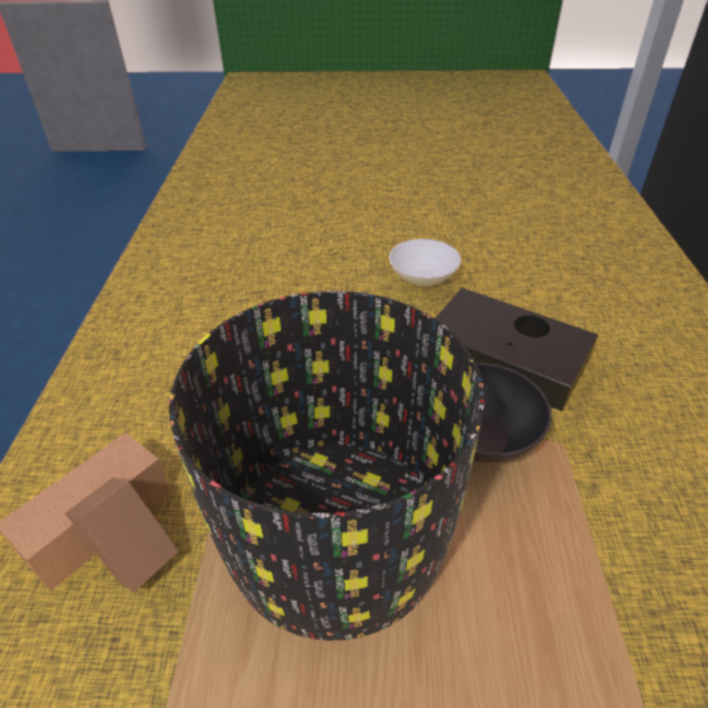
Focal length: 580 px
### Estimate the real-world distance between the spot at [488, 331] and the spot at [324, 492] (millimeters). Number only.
275

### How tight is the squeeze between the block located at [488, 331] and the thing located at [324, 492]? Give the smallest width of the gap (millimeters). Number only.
153

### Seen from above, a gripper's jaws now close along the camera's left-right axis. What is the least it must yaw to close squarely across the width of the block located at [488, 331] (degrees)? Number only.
56

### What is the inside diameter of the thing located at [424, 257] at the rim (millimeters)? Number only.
96

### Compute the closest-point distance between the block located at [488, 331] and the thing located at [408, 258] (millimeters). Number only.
37

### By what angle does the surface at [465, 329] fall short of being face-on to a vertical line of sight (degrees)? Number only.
0

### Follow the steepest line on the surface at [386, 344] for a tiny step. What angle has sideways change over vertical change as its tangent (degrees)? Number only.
0

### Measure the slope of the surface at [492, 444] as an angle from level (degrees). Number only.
0

